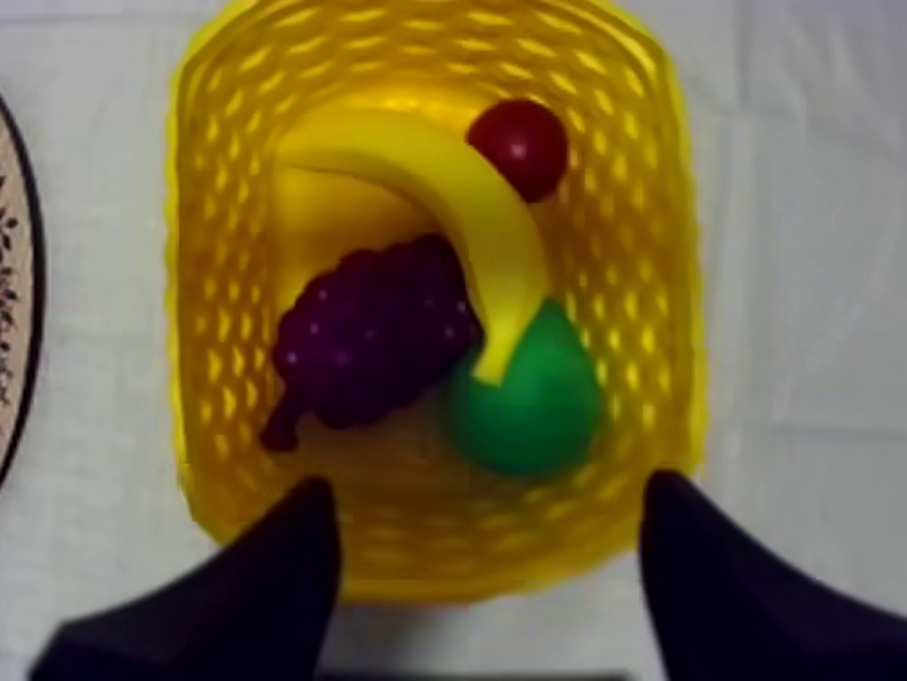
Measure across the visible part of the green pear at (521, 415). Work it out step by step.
True span: about 6.4 cm
Edge pixels: (467, 459), (590, 361)
Apparent span = sqrt((590 - 467)^2 + (459 - 361)^2) = 157 px
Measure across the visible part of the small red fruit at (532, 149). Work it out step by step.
True span: about 4.5 cm
Edge pixels: (491, 107), (560, 179)
Apparent span = sqrt((560 - 491)^2 + (179 - 107)^2) = 100 px
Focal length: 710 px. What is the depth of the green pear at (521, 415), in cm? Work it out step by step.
Depth = focal length * true span / apparent span = 710 * 6.4 / 157 = 28.9 cm
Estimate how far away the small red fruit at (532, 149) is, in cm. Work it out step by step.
Depth = focal length * true span / apparent span = 710 * 4.5 / 100 = 31.9 cm
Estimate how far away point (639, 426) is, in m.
0.273
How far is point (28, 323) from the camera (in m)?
0.267
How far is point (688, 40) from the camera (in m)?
0.347
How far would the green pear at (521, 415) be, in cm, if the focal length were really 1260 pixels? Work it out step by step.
Depth = focal length * true span / apparent span = 1260 * 6.4 / 157 = 51.4 cm
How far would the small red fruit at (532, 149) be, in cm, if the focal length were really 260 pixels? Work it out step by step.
Depth = focal length * true span / apparent span = 260 * 4.5 / 100 = 11.7 cm
